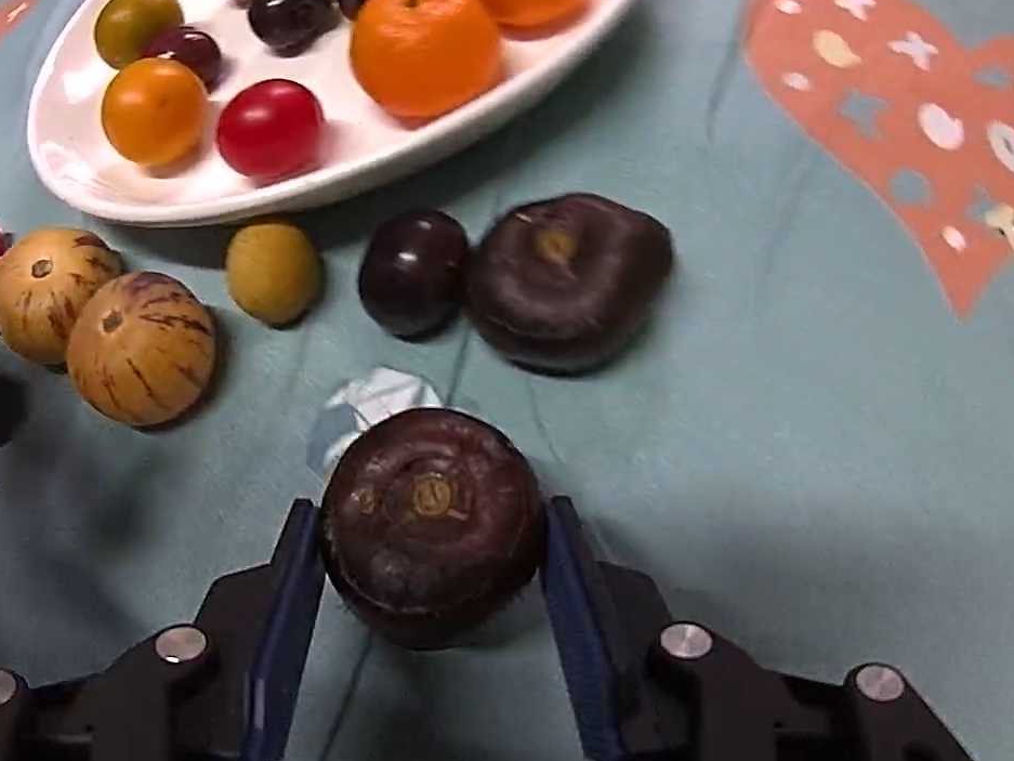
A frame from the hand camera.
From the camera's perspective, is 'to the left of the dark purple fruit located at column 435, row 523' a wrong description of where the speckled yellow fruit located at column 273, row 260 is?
No.
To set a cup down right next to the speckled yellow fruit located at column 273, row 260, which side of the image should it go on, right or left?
Left.
